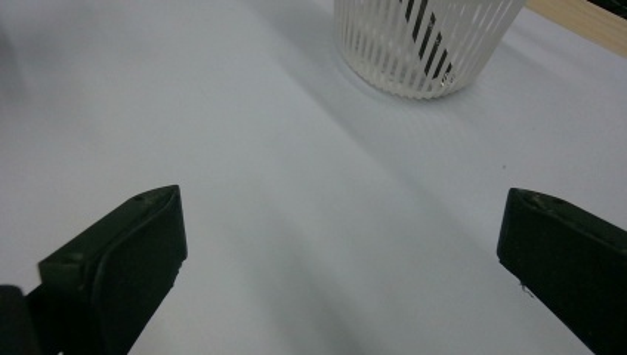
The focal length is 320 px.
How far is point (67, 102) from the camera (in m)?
0.26
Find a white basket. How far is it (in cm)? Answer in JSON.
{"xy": [416, 43], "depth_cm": 20.1}
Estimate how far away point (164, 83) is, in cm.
26.4
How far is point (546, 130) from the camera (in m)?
0.23
